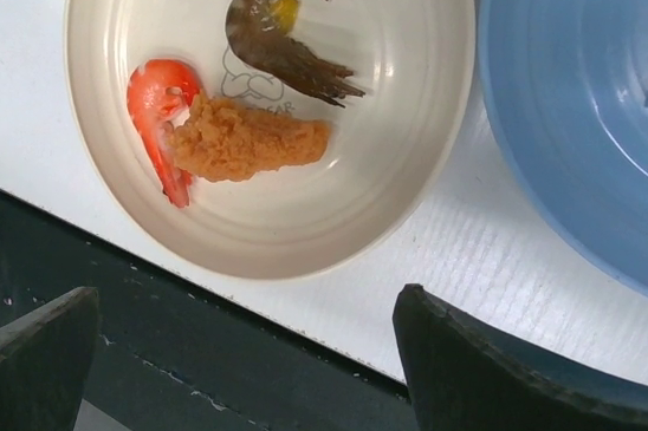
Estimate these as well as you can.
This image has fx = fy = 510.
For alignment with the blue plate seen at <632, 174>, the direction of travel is right.
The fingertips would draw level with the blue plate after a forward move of 48 mm.
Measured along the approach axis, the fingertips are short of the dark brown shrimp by 127 mm.
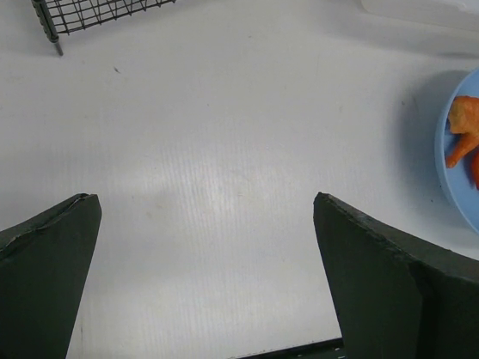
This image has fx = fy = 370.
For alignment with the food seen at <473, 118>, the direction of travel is right.
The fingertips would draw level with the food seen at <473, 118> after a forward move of 190 mm.
